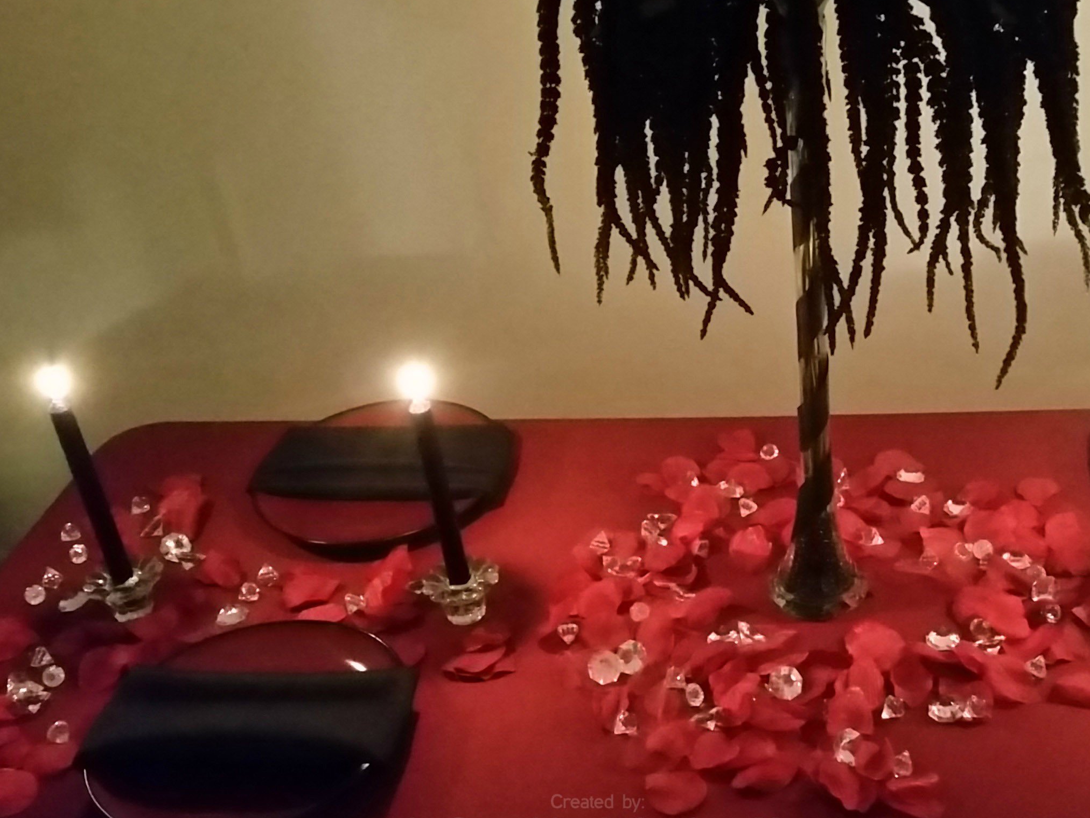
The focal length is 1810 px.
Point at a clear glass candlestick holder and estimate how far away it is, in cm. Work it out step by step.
Location: (121, 593)
Edges: (58, 606), (160, 578)
Span in pixels = sqrt((160 - 58)**2 + (606 - 578)**2) = 106 px
True span ~ 8.6 cm
Distance from the camera = focal length * true span / span in pixels = 1810 * 8.6 / 106 = 146.8 cm
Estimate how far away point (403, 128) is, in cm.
169.6
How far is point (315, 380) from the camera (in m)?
1.877
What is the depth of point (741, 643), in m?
1.408
